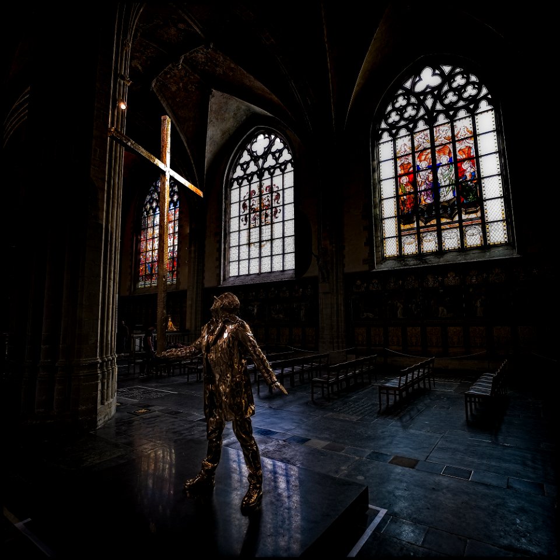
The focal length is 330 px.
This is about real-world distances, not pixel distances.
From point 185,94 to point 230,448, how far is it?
16257 mm

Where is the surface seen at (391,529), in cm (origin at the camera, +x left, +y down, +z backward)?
(-89, 199, -263)

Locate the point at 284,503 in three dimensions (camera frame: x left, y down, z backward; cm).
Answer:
(-4, 179, -265)

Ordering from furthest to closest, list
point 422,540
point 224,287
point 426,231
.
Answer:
point 224,287 → point 426,231 → point 422,540

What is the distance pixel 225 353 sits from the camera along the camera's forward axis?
273 cm

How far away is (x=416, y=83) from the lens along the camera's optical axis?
12688 millimetres

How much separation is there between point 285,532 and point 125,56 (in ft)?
26.7

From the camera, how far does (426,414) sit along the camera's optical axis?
5.91m

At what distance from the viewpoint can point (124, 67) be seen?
257 inches

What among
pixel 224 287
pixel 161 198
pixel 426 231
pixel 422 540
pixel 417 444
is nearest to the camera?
pixel 422 540

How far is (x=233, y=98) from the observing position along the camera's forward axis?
619 inches

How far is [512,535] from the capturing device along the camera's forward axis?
8.35 feet

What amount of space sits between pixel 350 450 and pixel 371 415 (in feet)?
5.77

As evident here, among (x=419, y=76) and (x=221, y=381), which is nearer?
(x=221, y=381)

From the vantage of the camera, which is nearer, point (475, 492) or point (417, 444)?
point (475, 492)

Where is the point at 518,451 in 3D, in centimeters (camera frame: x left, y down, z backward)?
(-301, 216, -416)

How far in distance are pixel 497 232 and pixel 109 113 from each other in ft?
37.0

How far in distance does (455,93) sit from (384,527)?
1384 cm

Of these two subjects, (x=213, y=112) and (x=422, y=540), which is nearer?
(x=422, y=540)

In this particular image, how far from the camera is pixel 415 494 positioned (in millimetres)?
3158

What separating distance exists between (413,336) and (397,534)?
951 cm

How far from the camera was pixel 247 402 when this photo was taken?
2.72 meters

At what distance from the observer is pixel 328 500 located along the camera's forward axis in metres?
2.65
